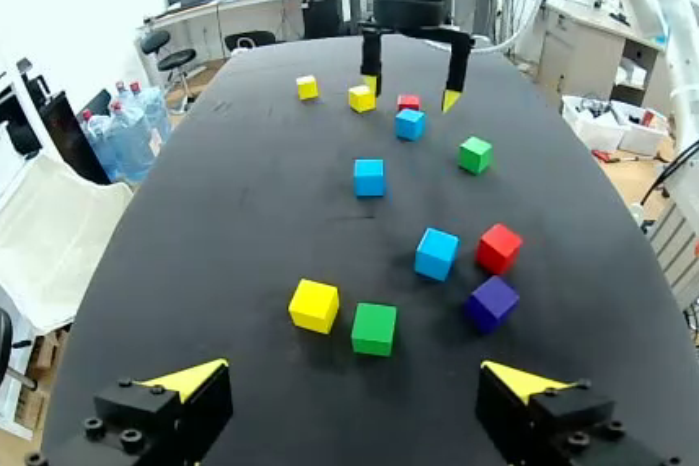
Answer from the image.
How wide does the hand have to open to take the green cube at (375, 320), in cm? 2.9
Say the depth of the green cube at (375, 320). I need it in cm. 25.0
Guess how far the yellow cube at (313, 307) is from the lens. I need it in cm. 26.0
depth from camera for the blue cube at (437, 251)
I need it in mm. 287
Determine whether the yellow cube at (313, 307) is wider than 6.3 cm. no
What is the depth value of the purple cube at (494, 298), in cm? 25.3
